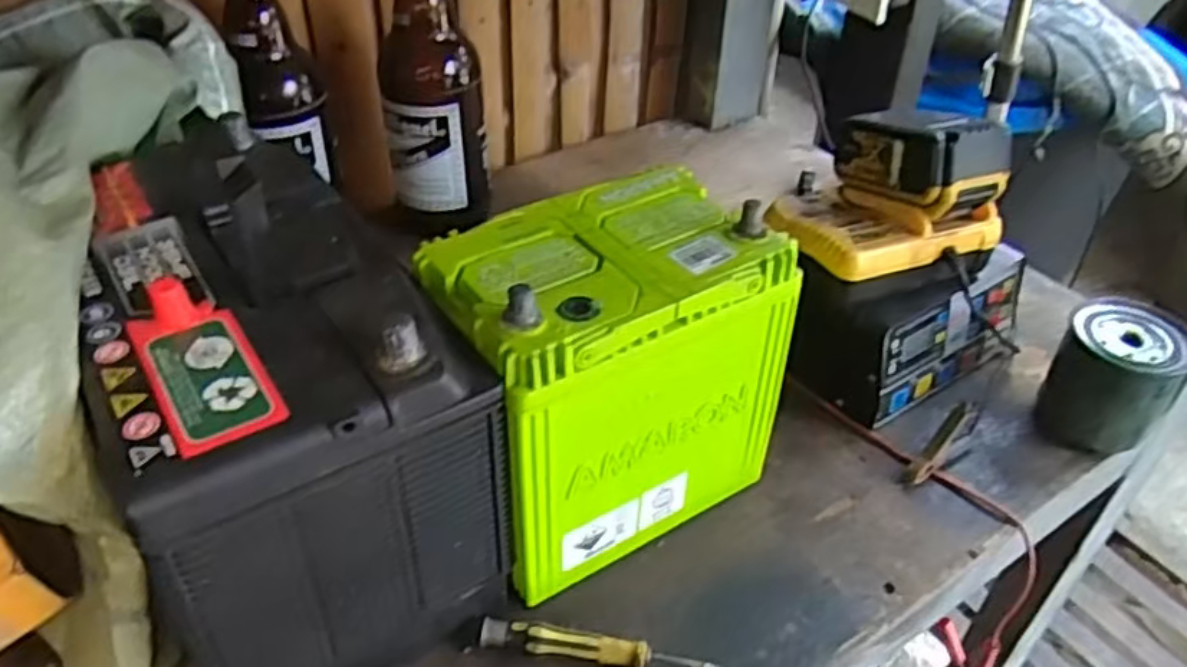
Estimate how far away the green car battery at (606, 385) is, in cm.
55.0
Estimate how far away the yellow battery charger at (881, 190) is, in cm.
62.3
